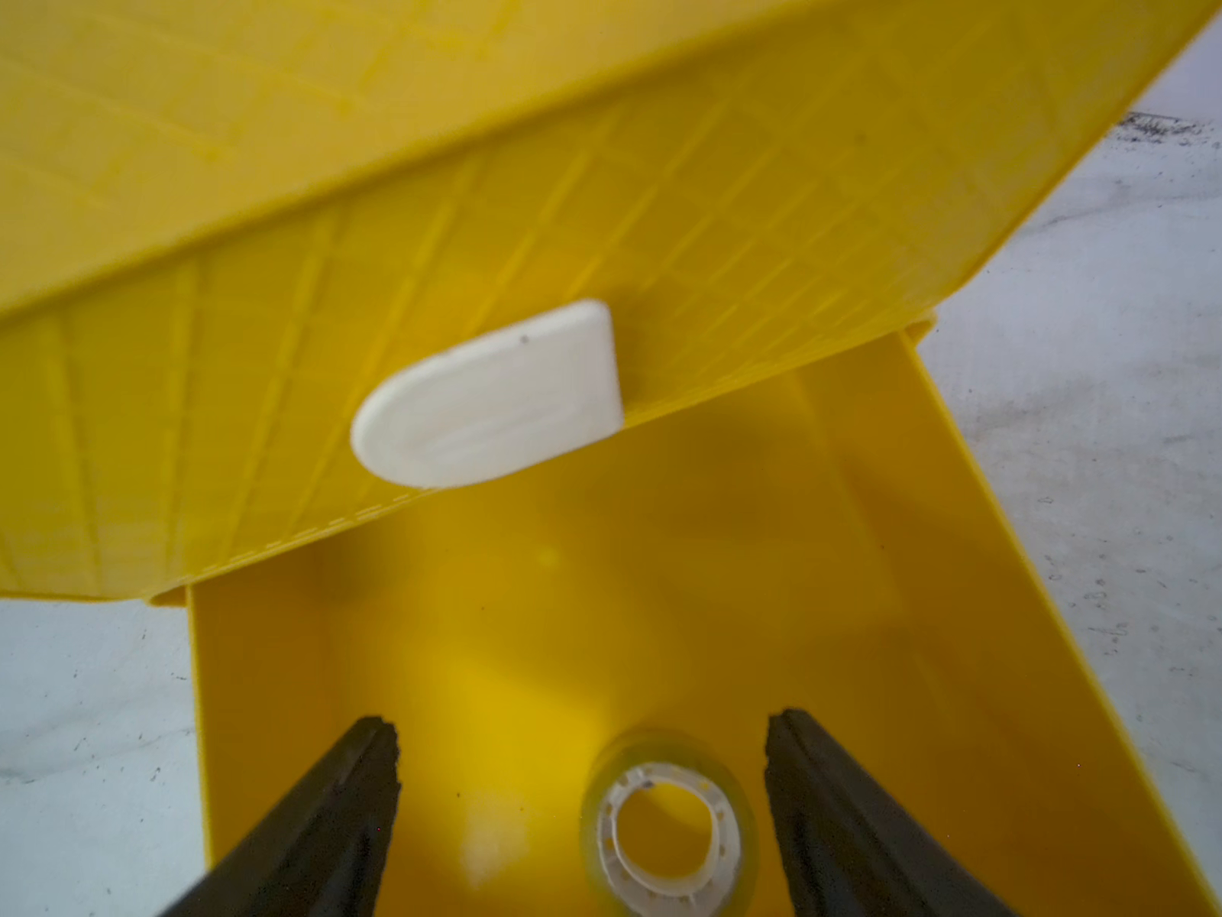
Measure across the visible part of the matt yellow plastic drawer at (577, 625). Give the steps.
Actual size ~ 18.9 cm
Edges: (192, 625), (1063, 625)
Apparent size = 1063 - 192 = 871 px
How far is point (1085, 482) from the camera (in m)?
0.235
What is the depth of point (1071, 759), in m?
0.108
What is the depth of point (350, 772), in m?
0.078
